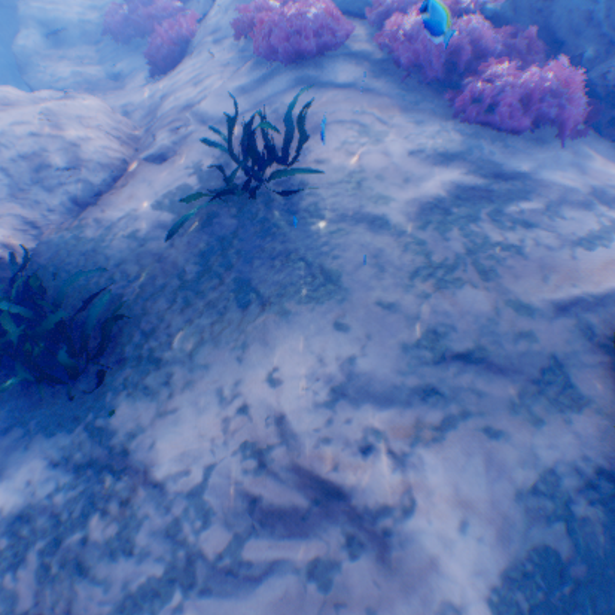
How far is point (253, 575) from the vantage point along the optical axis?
13.1 ft

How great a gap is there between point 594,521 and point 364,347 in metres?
2.04

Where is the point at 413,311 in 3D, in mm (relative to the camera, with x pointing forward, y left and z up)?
(4620, -969, -15)

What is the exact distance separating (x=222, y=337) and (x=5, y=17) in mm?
14636

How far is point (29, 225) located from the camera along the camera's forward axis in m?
6.13

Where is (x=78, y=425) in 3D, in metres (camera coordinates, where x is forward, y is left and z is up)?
(4.71, 2.30, -1.15)

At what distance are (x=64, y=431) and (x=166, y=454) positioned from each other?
117 cm

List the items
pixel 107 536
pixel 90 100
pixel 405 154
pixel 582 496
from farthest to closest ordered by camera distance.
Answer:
pixel 90 100 > pixel 405 154 > pixel 107 536 > pixel 582 496

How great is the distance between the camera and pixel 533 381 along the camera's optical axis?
14.2ft

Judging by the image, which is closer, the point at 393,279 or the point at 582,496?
the point at 582,496

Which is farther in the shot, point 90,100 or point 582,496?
point 90,100

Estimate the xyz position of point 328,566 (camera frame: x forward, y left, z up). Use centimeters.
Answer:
(394, -13, -195)

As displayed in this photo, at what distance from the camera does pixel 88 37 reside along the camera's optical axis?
439 inches

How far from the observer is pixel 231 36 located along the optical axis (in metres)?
8.57

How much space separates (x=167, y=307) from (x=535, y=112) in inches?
208

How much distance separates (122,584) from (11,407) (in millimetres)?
2155

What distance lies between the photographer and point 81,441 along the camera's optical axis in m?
4.63

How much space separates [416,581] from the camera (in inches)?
152

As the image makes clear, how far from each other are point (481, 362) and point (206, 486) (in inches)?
103

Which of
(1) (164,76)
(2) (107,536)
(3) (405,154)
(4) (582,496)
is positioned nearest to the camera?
(4) (582,496)

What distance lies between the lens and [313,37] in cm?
700

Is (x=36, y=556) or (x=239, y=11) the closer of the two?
(x=36, y=556)

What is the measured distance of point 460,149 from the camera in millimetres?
6108
